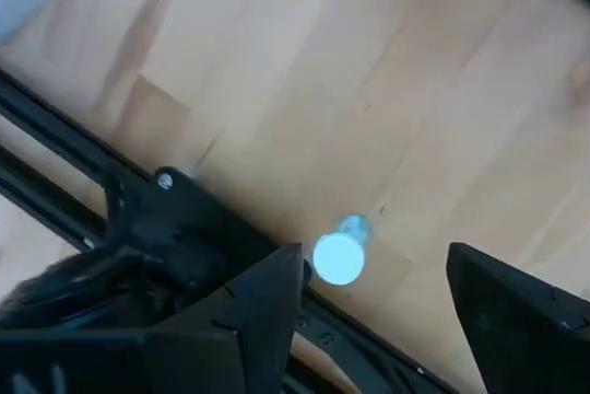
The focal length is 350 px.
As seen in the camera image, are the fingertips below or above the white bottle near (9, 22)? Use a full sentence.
The fingertips appear below the white bottle near (9, 22) in the camera image.

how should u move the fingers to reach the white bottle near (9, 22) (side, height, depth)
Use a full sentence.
In the tool frame, the white bottle near (9, 22) is offset from the fingertips by 25 cm to the left, 9 cm up and 19 cm forward.

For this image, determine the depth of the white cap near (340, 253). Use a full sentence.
The distance from the camera to the white cap near (340, 253) is 18 cm.

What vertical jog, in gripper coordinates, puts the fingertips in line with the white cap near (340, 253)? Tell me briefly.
It's 3 cm down in the gripper's frame.

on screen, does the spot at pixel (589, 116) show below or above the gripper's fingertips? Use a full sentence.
In the shot, the spot at pixel (589, 116) is above the gripper's fingertips.

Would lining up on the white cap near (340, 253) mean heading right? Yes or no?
no

